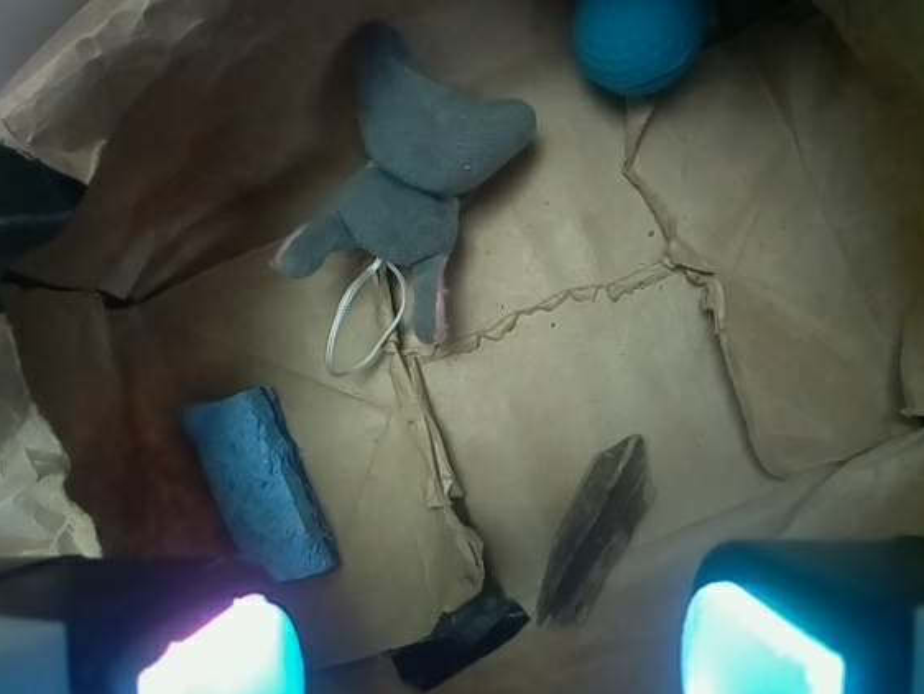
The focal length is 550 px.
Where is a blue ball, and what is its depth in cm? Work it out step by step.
Position in the image: (635, 41)
Edges: (572, 49), (699, 49)
Apparent size = 699 − 572 = 127 px
Physical size ≈ 3.8 cm
Depth = focal length × physical size / apparent size = 550 × 3.8 / 127 = 16.5 cm
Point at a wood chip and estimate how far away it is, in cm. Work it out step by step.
Position in the image: (599, 530)
Edges: (550, 624), (642, 439)
Apparent size = √((642 − 550)² + (624 − 439)²) = 207 px
Physical size ≈ 7.4 cm
Depth = focal length × physical size / apparent size = 550 × 7.4 / 207 = 19.7 cm
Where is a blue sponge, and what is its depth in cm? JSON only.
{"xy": [258, 477], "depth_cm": 18.1}
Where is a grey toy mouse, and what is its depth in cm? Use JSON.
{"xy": [406, 166], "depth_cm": 16.0}
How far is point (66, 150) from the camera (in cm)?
10.3
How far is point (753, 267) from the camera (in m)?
0.184
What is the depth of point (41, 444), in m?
0.105
